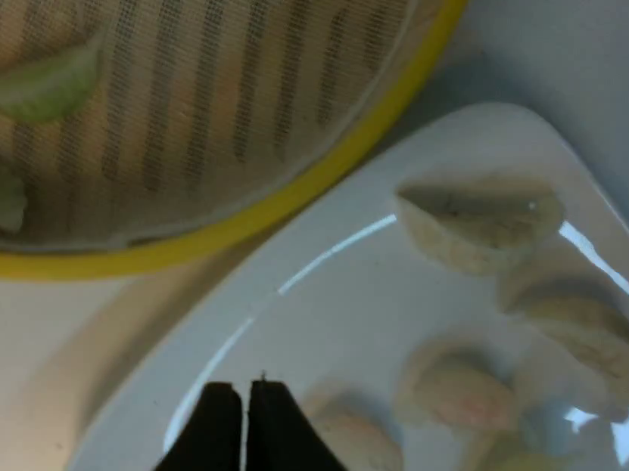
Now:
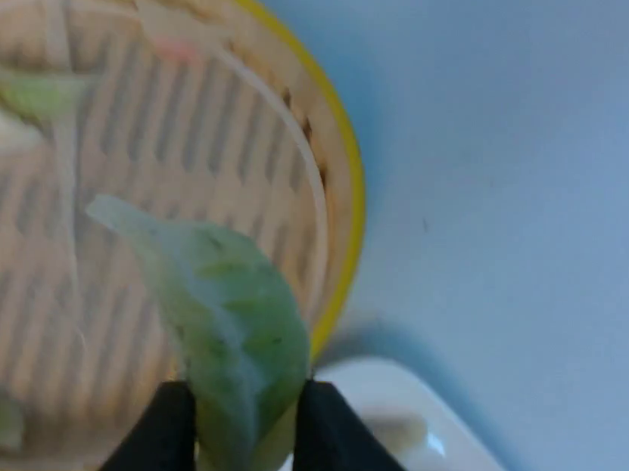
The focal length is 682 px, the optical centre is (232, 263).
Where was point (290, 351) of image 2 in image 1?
moved
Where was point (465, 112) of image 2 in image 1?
out of view
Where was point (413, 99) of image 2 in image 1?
out of view
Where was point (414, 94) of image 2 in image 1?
out of view
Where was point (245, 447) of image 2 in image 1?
moved
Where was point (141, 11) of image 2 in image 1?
out of view
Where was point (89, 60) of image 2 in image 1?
out of view
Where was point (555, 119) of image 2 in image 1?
out of view
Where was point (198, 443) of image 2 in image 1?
on the gripper
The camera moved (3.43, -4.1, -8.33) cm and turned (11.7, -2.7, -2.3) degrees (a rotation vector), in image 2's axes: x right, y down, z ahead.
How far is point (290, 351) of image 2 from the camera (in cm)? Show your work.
Same point in image 1: it moved, so can't triangulate
Estimated depth ≈ 11.1 cm
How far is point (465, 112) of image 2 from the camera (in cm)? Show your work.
Same point in image 1: out of view, so can't triangulate
Estimated depth ≈ 37.6 cm
